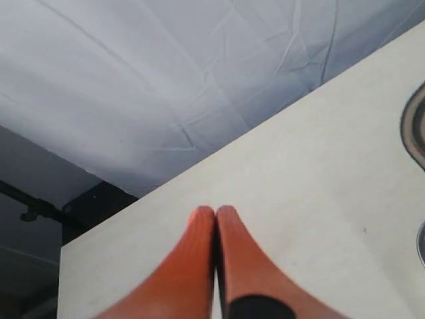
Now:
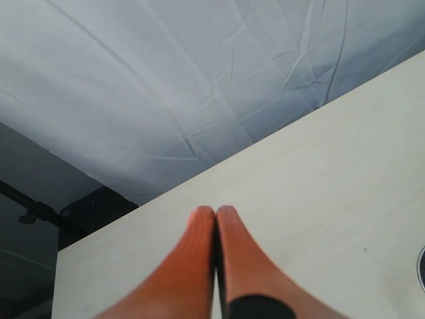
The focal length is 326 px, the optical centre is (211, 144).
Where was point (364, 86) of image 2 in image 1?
[359, 65]
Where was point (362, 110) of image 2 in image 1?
[358, 89]
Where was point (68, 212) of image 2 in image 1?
[70, 208]
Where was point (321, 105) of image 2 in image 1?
[317, 86]
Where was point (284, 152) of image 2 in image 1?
[281, 137]
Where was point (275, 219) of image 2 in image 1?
[275, 205]
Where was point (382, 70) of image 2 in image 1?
[378, 47]
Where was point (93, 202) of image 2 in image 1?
[94, 197]
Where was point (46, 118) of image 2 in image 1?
[37, 115]
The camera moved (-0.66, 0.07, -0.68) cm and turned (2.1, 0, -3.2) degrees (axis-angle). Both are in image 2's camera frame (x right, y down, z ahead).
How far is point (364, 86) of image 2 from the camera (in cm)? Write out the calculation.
Match in image 1: (359, 65)
Lens distortion: small
Without the rotation = (359, 65) rotated by (-2.1, 0, 3.2) degrees = (362, 86)
Shift in x = 362 - 364 = -2 px, too small to triangulate
Estimated depth ~ 55.3 cm
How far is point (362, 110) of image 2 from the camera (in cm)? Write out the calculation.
Match in image 1: (358, 89)
Lens distortion: small
Without the rotation = (358, 89) rotated by (-2.1, 0, 3.2) degrees = (360, 109)
Shift in x = 360 - 362 = -2 px, too small to triangulate
Estimated depth ~ 52.6 cm
